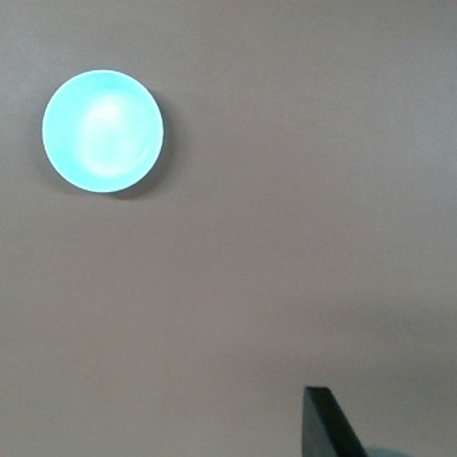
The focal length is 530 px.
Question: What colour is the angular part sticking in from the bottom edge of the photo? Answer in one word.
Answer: Black

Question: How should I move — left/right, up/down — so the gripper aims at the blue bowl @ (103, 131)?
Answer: Approximately 3.0 in left and 3.7 in up.

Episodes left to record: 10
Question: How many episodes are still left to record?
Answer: 10 episodes

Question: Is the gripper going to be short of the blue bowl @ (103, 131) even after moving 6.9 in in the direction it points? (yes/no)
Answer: Yes.

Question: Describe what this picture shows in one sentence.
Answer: A light blue-green bowl sits on a plain grey-brown surface, with a dark gripper part poking in at the bottom edge.

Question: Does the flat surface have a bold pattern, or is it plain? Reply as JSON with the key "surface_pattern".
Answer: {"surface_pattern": "plain"}

